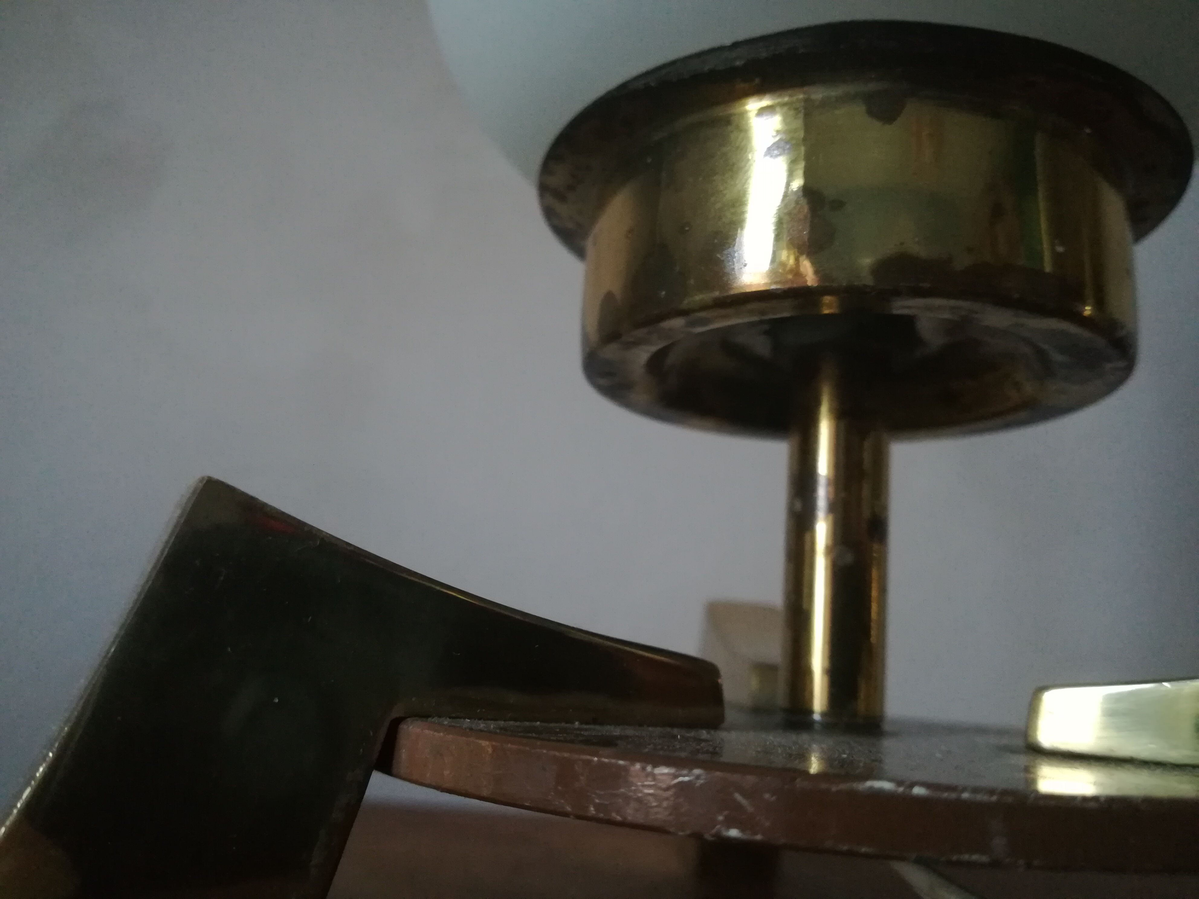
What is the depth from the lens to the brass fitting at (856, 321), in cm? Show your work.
Opposite edges: (865, 22), (865, 724)
True span across the view ≈ 10.1 cm
Span in the image = 724 − 22 = 702 px
Focal length ≈ 900 px
Depth = focal length × true span ÷ span in the image = 900 × 10.1 ÷ 702 = 12.9 cm
